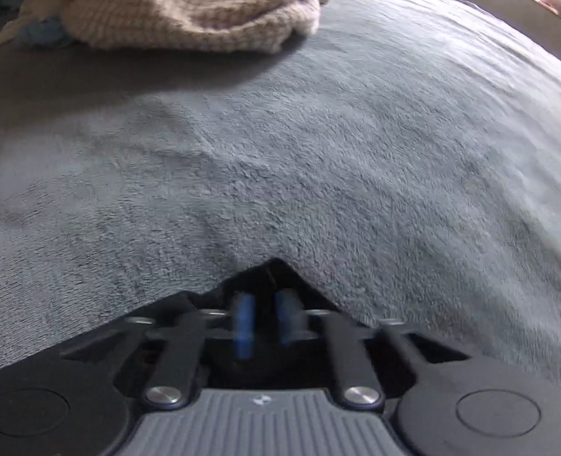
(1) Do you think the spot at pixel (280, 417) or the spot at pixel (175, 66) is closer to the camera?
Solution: The spot at pixel (280, 417).
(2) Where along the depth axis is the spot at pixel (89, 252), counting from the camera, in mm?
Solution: 163 millimeters.
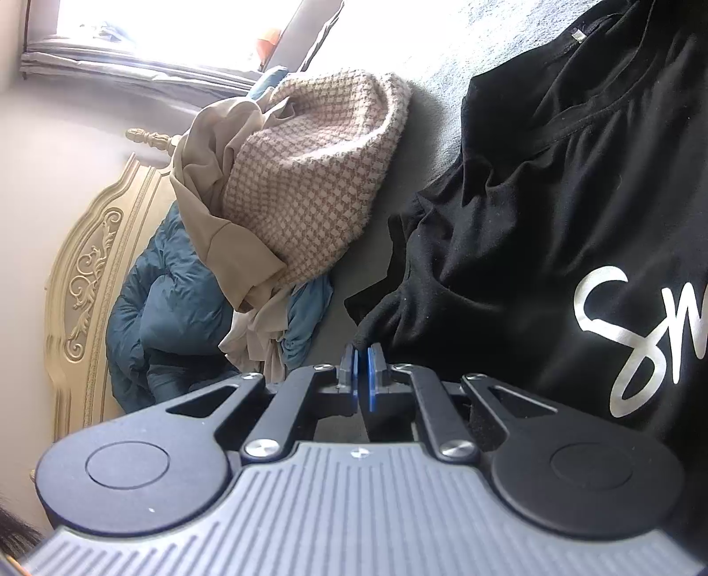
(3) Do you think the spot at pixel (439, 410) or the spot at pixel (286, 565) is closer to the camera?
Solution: The spot at pixel (286, 565).
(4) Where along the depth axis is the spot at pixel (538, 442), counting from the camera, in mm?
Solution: 58 millimeters.
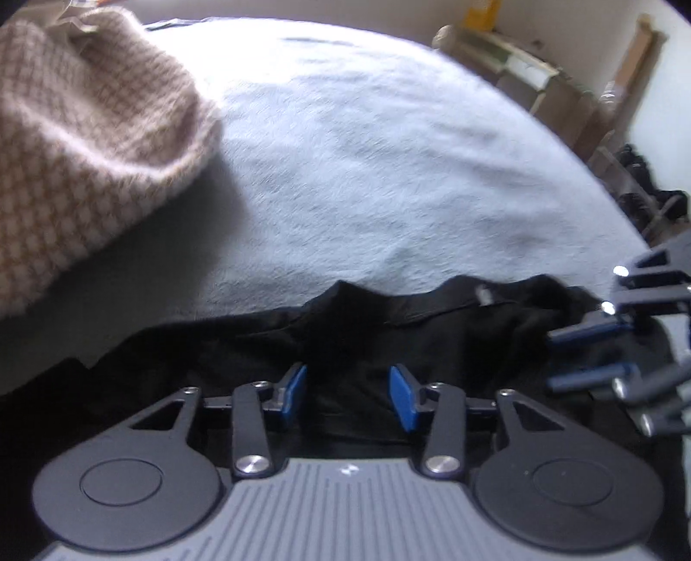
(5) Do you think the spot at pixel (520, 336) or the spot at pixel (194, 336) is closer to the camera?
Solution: The spot at pixel (194, 336).
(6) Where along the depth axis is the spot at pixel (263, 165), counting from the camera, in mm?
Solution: 242 millimeters.
